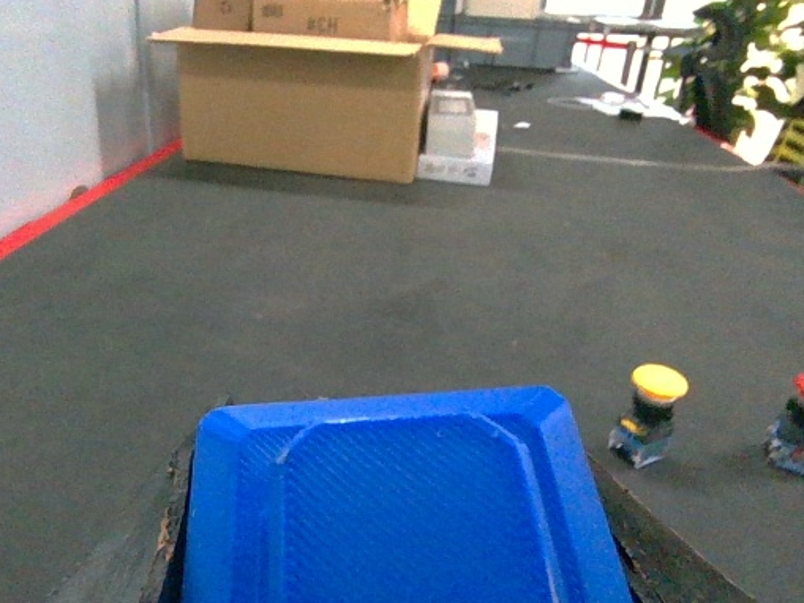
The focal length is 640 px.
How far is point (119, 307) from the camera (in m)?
0.741
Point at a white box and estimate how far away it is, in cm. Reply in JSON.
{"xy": [436, 166], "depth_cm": 122.4}
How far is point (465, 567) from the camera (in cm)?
6.7
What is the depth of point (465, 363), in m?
0.651
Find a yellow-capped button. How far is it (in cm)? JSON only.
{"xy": [662, 384], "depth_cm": 48.8}
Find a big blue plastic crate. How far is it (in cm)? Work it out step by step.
Position in the image: (416, 526)
Endpoints: (188, 523), (605, 523)
Size in pixels = 605 - 188 = 417 px
True size ≈ 4.6 cm
Depth = focal length × true size / size in pixels = 640 × 4.6 / 417 = 7.1 cm
